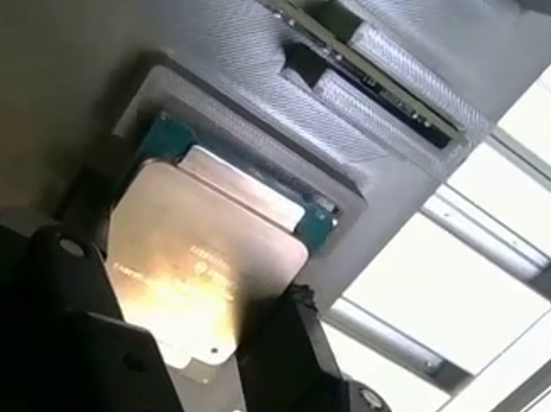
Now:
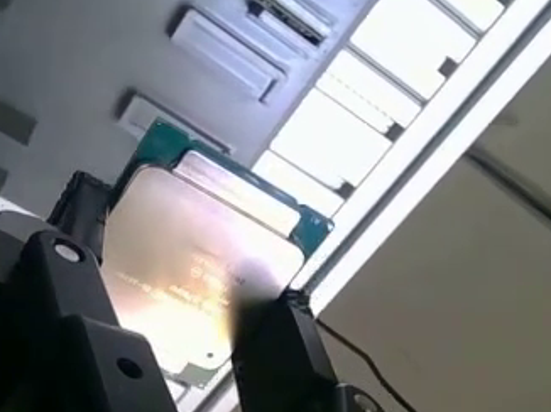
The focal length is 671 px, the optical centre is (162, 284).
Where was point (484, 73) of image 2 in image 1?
out of view
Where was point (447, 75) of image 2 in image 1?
out of view
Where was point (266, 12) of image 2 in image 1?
[332, 75]
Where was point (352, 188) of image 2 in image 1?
[467, 373]
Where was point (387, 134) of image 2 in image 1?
[543, 285]
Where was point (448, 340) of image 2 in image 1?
hidden
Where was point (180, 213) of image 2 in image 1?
moved
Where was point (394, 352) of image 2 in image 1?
hidden
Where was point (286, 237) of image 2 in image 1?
moved
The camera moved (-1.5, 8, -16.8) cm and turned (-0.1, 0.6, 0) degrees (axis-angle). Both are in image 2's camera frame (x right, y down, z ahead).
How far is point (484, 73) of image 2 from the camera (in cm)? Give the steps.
Match in image 1: out of view, so can't triangulate
Depth by eye: about 34.0 cm
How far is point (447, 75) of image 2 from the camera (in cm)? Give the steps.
Match in image 1: out of view, so can't triangulate
Depth by eye: about 34.1 cm
